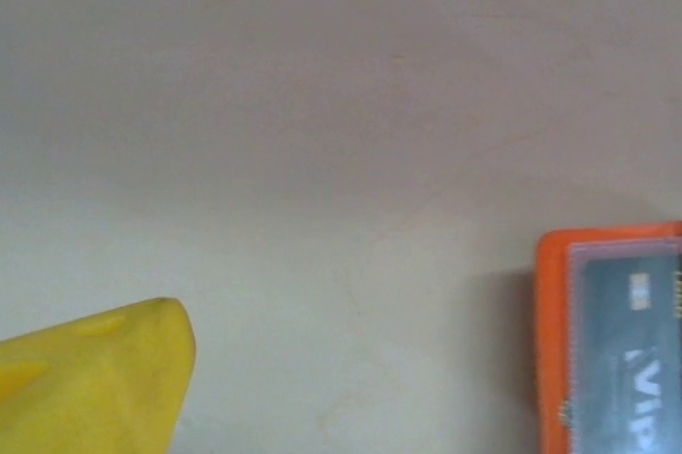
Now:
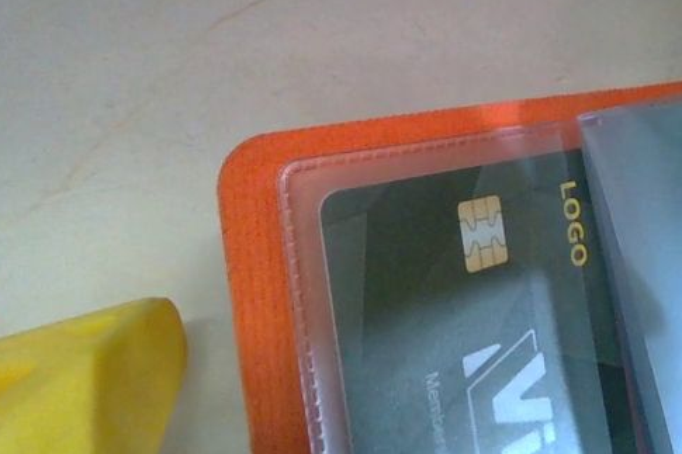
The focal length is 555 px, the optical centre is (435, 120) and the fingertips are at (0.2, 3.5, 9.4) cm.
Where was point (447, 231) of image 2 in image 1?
[626, 287]
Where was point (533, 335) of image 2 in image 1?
[655, 349]
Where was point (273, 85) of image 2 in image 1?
[514, 189]
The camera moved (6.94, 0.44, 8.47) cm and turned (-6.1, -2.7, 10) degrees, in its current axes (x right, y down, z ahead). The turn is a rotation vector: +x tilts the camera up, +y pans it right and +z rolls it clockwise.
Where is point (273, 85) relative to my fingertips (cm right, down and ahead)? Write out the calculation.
Match in image 1: (514, 189)
Lens distortion: small
Without the rotation = (514, 189) rotated by (6.1, 2.7, -10) degrees = (546, 113)
Parallax in x = 546 − 273 = 273 px
Pixels from centre = 546 − 435 = 111 px
Depth = (focal length × move right − pixels from centre × move ahead) ÷ parallax = (555 × 6.94 − 111 × 8.47) ÷ 273 = (3851.7 − 940.17) ÷ 273 = 2911.53 ÷ 273 = 10.7 cm
Right of the camera = (x − centre x) × depth ÷ focal length = (273 − 435) × 10.7 ÷ 555 = -3.1 cm
Down from the camera = (y − centre y) × depth ÷ focal length = (85 − 120) × 10.7 ÷ 555 = -0.7 cm
From the fingertips = (right, down, depth) − fingertips = (-3.1, -0.7, 10.7) − (0.2, 3.5, 9.4) = (-3.3, -4.2, 1.3) cm
Between the fingers? no
